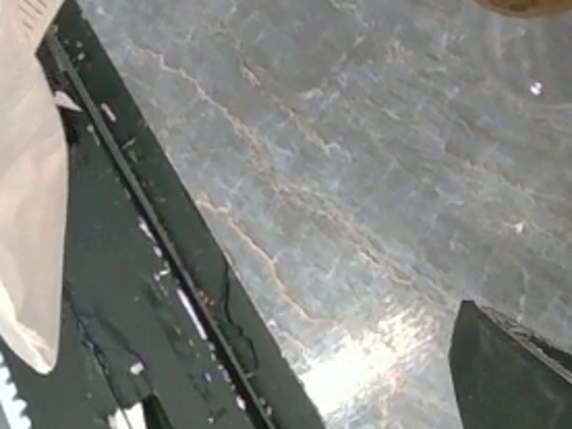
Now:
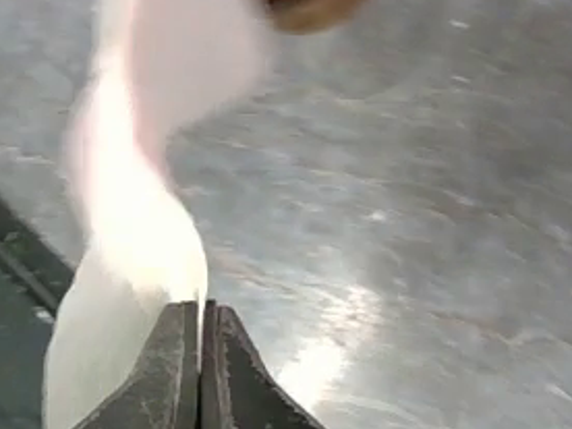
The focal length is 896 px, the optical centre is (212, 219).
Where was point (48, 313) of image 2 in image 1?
[149, 227]
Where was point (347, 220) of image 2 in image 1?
[485, 222]
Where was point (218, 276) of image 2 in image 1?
[333, 240]
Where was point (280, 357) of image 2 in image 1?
[373, 338]
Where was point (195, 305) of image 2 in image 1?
moved
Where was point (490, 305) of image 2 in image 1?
out of view
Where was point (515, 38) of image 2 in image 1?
out of view
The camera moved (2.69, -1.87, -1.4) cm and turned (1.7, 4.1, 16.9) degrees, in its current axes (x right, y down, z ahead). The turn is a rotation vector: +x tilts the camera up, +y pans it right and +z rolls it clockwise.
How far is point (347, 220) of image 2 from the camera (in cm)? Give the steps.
In image 1: (485, 222)
Lens distortion: small
Corrected for the turn = (485, 222) rotated by (-1.7, -4.1, -16.9) degrees = (410, 179)
Shift in x = 410 − 347 = 63 px
Pixels from centre = 410 − 212 = 198 px
Depth = (focal length × move right − pixels from centre × move ahead) / shift = (896 × 2.69 − 198 × (-1.4)) / 63 = (2410.24 − (-277.2)) / 63 = 2687.44 / 63 = 42.7 cm
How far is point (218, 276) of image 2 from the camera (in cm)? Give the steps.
In image 1: (333, 240)
Lens distortion: small
Corrected for the turn = (333, 240) rotated by (-1.7, -4.1, -16.9) degrees = (274, 239)
Shift in x = 274 − 218 = 56 px
Pixels from centre = 274 − 212 = 62 px
Depth = (focal length × move right − pixels from centre × move ahead) / shift = (896 × 2.69 − 62 × (-1.4)) / 56 = (2410.24 − (-86.8)) / 56 = 2497.04 / 56 = 44.6 cm
